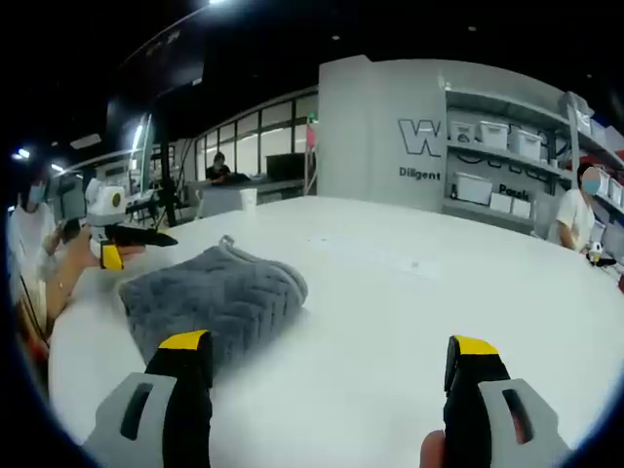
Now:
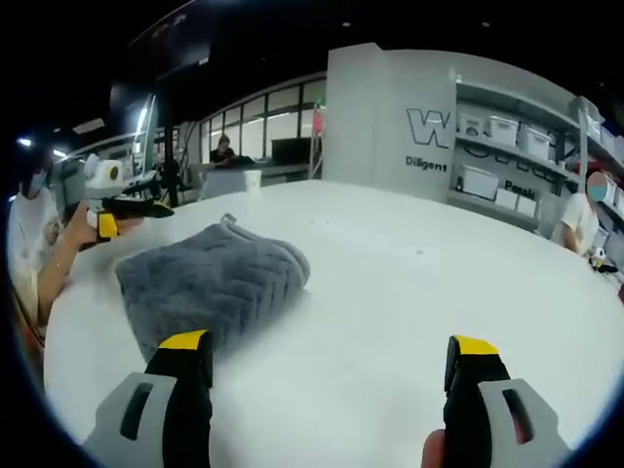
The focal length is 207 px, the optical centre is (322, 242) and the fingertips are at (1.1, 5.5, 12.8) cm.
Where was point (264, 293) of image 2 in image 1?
[265, 313]
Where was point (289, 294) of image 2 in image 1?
[288, 313]
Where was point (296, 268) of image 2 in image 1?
[294, 288]
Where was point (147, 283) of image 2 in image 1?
[151, 304]
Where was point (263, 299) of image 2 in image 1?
[264, 319]
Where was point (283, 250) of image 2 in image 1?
[280, 271]
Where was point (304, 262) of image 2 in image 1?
[302, 282]
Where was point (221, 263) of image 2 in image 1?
[223, 285]
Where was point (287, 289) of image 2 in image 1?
[286, 308]
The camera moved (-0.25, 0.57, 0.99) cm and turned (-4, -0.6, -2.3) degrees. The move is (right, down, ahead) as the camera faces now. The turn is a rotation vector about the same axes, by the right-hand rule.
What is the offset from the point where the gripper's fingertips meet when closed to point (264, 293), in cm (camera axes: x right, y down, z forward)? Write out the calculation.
Same point in image 1: (265, 313)
Lens distortion: small
Corrected for the turn = (265, 313) rotated by (4, 0.6, 2.3) degrees = (266, 295)
Disparity in x = 266 - 264 = 2 px, too small to triangulate
Estimated depth ≈ 16.6 cm
Right of the camera ≈ -4.9 cm
Down from the camera ≈ 4.3 cm
Offset = (right, down, depth) - fingertips = (-4.9, 4.3, 16.6) - (1.1, 5.5, 12.8) = (-6.0, -1.2, 3.8) cm
Between the fingers? no
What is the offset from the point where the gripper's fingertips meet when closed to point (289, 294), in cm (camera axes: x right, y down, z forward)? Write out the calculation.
Same point in image 1: (288, 313)
Lens distortion: small
Corrected for the turn = (288, 313) rotated by (4, 0.6, 2.3) degrees = (288, 296)
Disparity in y = 296 - 294 = 2 px, too small to triangulate
Estimated depth ≈ 19.4 cm
Right of the camera ≈ -3.2 cm
Down from the camera ≈ 5.1 cm
Offset = (right, down, depth) - fingertips = (-3.2, 5.1, 19.4) - (1.1, 5.5, 12.8) = (-4.3, -0.4, 6.6) cm
Between the fingers? no
